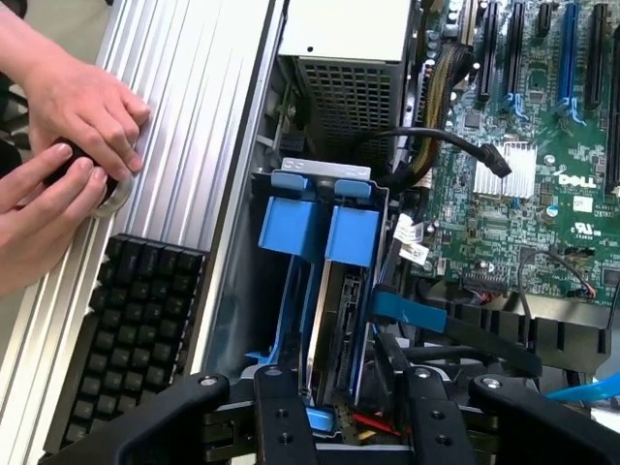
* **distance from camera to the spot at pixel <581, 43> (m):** 0.308
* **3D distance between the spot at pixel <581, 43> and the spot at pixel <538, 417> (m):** 0.344
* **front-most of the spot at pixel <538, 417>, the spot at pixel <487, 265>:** spot at pixel <538, 417>
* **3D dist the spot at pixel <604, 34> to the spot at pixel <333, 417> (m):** 0.360
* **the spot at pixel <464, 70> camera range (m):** 0.261
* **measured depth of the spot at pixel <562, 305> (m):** 0.287
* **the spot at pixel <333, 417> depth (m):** 0.164
